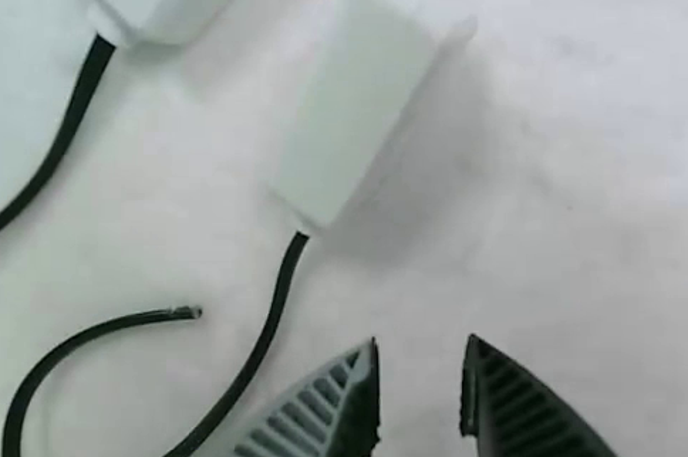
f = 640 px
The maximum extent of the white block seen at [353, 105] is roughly 4.7 centimetres.
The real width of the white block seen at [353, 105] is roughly 2.0 centimetres.
